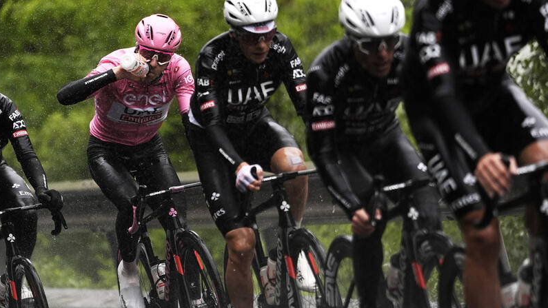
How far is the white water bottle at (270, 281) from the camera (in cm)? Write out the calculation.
Endpoints: (268, 257), (271, 305)
Real size ≈ 30.3 cm
Size in pixels = √((271 − 268)² + (305 − 257)²) = 48 px
Focal length ≈ 2080 px
Depth = focal length × real size / size in pixels = 2080 × 30.3 / 48 = 1313.0 cm
